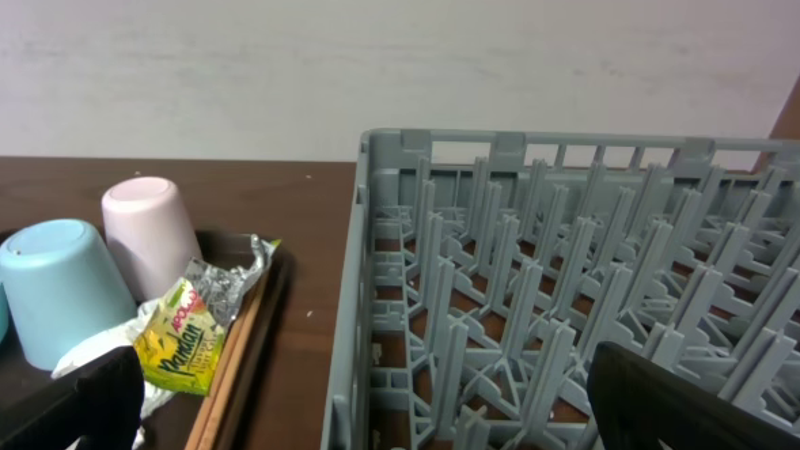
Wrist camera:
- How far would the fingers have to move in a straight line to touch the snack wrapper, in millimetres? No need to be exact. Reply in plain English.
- The gap from the gripper tips to the snack wrapper is around 244mm.
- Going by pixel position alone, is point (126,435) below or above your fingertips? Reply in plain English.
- Point (126,435) appears below the fingertips in the shot.
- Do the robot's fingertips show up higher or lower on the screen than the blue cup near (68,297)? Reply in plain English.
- The robot's fingertips are lower in the photo.
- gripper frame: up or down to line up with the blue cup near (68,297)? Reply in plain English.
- For pointing at the blue cup near (68,297), the required vertical shift in the gripper's frame is down.
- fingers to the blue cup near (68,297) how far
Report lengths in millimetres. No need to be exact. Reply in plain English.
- The gap from the gripper tips to the blue cup near (68,297) is around 267mm.
